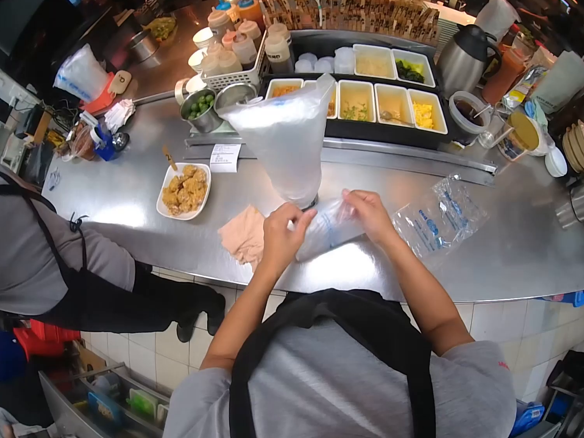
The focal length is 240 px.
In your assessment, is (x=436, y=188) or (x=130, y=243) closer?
(x=436, y=188)

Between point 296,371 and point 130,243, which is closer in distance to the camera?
point 296,371

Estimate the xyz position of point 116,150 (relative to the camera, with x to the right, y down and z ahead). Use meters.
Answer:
(-0.670, -0.267, 0.704)

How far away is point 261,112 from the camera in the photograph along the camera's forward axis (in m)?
0.256

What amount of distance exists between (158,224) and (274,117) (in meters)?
0.516

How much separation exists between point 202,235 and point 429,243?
547 mm

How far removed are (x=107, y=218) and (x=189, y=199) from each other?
374 millimetres

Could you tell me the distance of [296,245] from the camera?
381mm

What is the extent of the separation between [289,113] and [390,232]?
258mm

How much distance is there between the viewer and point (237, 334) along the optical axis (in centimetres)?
34.8

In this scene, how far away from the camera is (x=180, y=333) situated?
1291 mm

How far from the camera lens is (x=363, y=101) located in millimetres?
581

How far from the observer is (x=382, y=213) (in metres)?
0.389

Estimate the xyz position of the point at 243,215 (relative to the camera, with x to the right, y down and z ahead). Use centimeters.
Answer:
(-11.3, -0.9, 55.1)

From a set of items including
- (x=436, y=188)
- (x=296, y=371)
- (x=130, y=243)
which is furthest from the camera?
(x=130, y=243)

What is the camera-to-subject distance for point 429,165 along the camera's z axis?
52.4 cm

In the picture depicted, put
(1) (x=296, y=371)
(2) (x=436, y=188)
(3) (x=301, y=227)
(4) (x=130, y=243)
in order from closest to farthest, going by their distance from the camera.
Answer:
(1) (x=296, y=371) < (3) (x=301, y=227) < (2) (x=436, y=188) < (4) (x=130, y=243)

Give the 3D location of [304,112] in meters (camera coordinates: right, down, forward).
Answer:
(0.015, -0.126, 0.263)

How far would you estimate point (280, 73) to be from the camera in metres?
0.556

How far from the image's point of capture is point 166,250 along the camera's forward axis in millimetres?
583

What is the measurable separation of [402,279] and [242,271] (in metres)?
0.346

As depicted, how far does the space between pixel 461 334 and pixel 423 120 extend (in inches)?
20.26
